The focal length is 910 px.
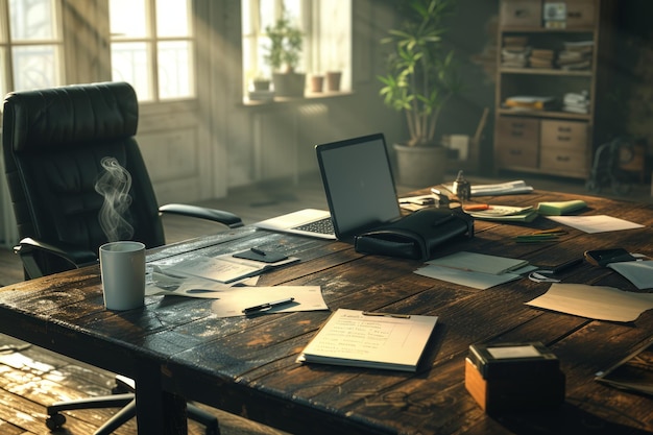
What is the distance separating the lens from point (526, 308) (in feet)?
6.57

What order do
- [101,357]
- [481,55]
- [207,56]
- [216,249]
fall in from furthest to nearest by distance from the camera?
1. [481,55]
2. [207,56]
3. [216,249]
4. [101,357]

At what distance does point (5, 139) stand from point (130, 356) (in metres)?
1.39

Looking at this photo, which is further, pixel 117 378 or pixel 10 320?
pixel 117 378

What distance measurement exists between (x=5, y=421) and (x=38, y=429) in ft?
0.41

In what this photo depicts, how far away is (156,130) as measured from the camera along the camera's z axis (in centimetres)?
619

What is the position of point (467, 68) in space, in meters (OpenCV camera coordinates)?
(1.27, -1.34, 8.12)

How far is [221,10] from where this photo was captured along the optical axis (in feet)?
21.3

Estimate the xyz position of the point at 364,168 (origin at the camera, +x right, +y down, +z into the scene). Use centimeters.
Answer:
(12, -15, 275)

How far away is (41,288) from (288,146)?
17.3 ft

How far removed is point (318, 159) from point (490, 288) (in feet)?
2.26

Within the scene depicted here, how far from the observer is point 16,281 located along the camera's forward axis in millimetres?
4523

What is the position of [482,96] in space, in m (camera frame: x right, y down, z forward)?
(1.39, -1.08, 8.11)

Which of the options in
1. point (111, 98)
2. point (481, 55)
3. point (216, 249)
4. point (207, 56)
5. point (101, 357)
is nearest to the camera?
point (101, 357)

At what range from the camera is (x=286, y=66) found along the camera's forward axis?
7109mm

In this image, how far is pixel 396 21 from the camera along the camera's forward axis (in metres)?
8.21

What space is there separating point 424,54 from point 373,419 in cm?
594

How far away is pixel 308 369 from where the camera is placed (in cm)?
163

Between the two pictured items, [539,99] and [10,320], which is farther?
[539,99]

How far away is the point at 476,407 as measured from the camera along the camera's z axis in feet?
4.83

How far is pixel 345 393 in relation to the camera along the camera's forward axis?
4.99ft

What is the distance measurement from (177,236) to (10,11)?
1.60 meters

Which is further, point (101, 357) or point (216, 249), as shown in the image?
point (216, 249)
